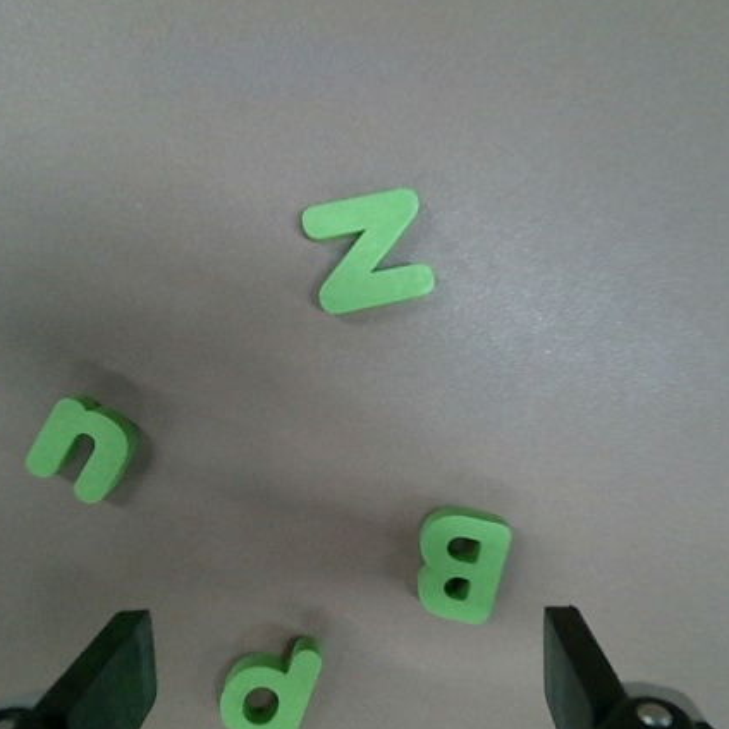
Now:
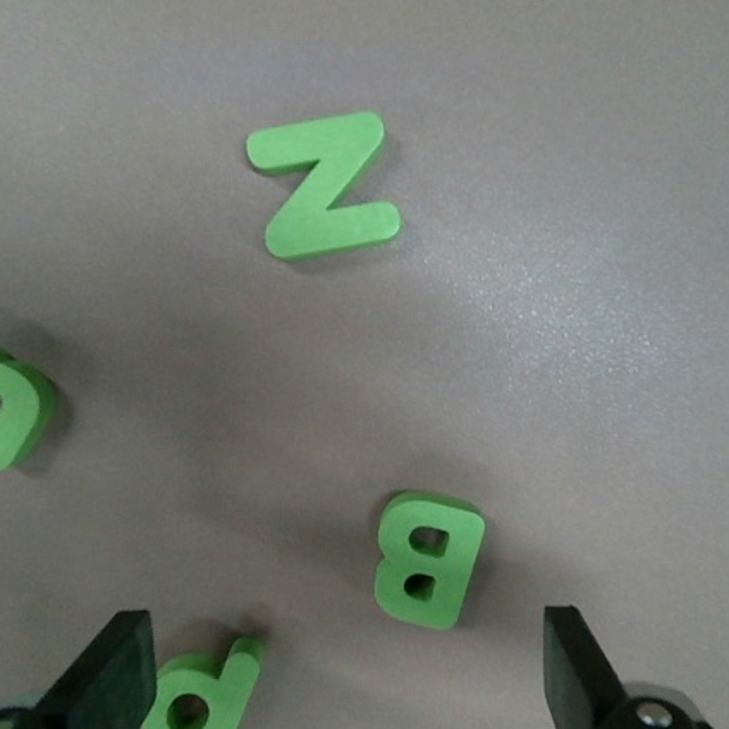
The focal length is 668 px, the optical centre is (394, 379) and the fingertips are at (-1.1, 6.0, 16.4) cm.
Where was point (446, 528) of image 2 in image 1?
[478, 538]
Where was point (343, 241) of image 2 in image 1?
[386, 298]
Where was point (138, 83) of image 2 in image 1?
[204, 166]
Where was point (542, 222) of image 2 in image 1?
[553, 274]
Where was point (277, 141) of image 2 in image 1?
[328, 215]
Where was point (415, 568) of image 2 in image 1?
[452, 572]
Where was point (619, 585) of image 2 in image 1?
[625, 582]
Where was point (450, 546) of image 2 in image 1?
[481, 553]
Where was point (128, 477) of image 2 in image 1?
[202, 504]
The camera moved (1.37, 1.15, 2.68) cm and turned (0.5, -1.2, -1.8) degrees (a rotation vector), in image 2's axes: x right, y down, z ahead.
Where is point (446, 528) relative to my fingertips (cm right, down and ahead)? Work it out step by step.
Match in image 1: (478, 538)
Lens distortion: small
Without the rotation = (478, 538) rotated by (-0.5, 1.2, 1.8) degrees = (487, 547)
Parallax in x = 487 - 446 = 41 px
Pixels from centre = 487 - 394 = 93 px
Depth = (focal length * move right - pixels from centre * move ahead) / parallax = (668 * 1.37 - 93 * 2.68) / 41 = (915.16 - 249.24) / 41 = 665.92 / 41 = 16.2 cm
Right of the camera = (x - centre x) * depth / focal length = (446 - 394) * 16.2 / 668 = 1.3 cm
Down from the camera = (y - centre y) * depth / focal length = (528 - 379) * 16.2 / 668 = 3.6 cm
From the fingertips = (right, down, depth) - fingertips = (1.3, 3.6, 16.2) - (-1.1, 6.0, 16.4) = (2.4, -2.4, -0.2) cm
Would the fingertips close on that exact spot? no
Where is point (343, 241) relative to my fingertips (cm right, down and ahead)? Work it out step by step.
Match in image 1: (386, 298)
Lens distortion: small
Without the rotation = (386, 298) rotated by (-0.5, 1.2, 1.8) degrees = (402, 304)
Parallax in y = 304 - 241 = 63 px
Pixels from centre = 304 - 379 = -75 px
Depth = (focal length * move down - pixels from centre * move ahead) / parallax = (668 * 1.15 - (-75) * 2.68) / 63 = (768.2 - (-201)) / 63 = 969.2 / 63 = 15.4 cm
Right of the camera = (x - centre x) * depth / focal length = (343 - 394) * 15.4 / 668 = -1.2 cm
Down from the camera = (y - centre y) * depth / focal length = (241 - 379) * 15.4 / 668 = -3.2 cm
From the fingertips = (right, down, depth) - fingertips = (-1.2, -3.2, 15.4) - (-1.1, 6.0, 16.4) = (-0.1, -9.2, -1.0) cm
Would the fingertips close on that exact spot? no
